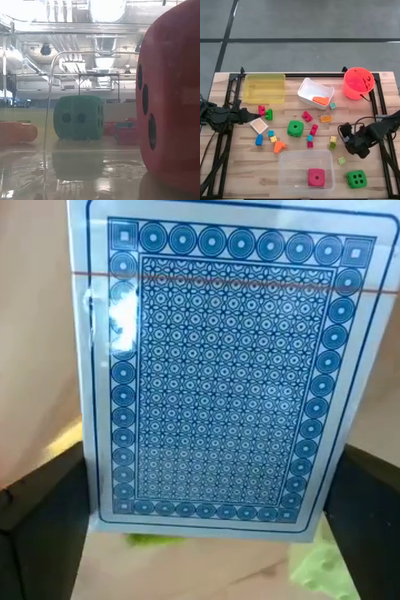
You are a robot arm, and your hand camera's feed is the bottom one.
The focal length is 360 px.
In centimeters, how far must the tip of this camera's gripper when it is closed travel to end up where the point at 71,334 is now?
9.1

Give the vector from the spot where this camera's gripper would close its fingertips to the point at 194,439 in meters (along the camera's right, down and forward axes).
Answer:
(-0.006, -0.009, -0.023)

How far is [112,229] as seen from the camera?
6.5cm

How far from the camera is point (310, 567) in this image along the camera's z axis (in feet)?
0.560

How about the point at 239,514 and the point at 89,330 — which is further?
the point at 239,514

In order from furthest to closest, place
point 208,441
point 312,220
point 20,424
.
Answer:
point 20,424 → point 208,441 → point 312,220

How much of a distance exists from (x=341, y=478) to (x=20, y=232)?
14.4 cm

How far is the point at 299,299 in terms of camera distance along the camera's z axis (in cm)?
7.3

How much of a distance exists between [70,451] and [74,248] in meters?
0.051

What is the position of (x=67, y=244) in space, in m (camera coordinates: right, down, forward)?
(-0.052, -0.060, 0.138)

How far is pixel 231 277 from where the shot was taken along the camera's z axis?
7.1 centimetres

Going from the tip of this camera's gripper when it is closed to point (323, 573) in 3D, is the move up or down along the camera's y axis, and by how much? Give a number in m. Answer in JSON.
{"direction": "down", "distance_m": 0.062}

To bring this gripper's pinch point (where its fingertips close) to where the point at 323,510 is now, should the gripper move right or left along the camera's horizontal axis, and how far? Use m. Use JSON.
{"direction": "right", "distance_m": 0.030}

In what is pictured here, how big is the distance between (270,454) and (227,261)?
46 millimetres

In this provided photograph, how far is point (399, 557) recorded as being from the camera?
7.3 cm

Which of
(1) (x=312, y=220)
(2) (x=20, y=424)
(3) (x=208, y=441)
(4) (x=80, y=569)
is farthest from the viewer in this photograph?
(4) (x=80, y=569)

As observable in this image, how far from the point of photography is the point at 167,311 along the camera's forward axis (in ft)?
0.240

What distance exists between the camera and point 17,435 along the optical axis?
197mm

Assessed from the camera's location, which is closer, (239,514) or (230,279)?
(230,279)

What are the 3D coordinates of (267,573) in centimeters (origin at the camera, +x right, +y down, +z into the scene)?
(3.8, 9.9, 20.9)

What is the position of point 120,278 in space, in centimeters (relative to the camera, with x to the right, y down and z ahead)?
(-1.5, -2.4, 7.0)

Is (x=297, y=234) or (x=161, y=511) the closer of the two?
(x=297, y=234)

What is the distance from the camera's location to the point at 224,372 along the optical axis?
0.261 ft

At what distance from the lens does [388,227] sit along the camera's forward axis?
6.7cm
